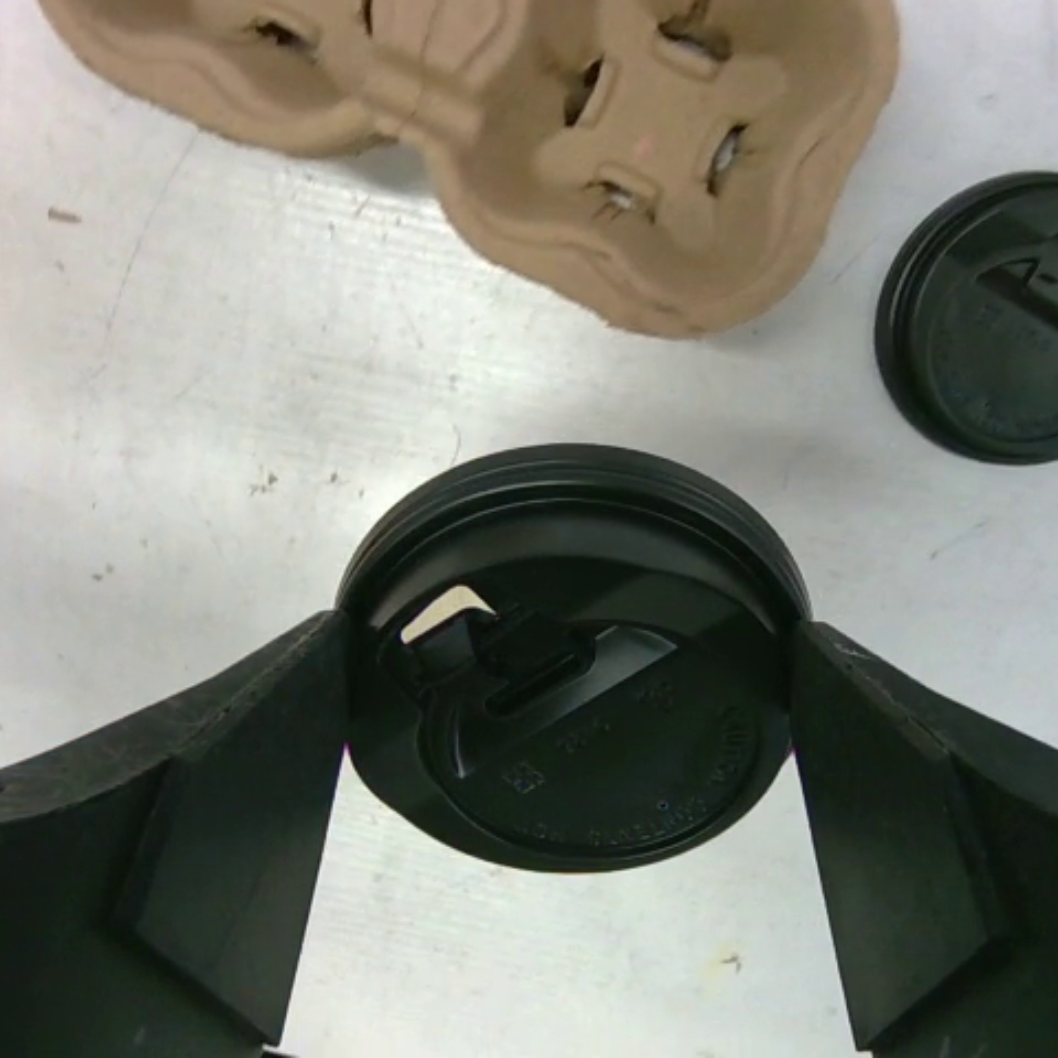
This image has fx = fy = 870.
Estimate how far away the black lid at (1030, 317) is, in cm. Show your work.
Real size ≈ 8.6 cm
Edge pixels: (1030, 175), (1030, 461)
Apparent size = 461 − 175 = 286 px
Depth = focal length × real size / apparent size = 870 × 8.6 / 286 = 26.2 cm
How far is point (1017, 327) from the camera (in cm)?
26.2
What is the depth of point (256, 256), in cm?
29.5
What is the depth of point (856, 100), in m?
0.203
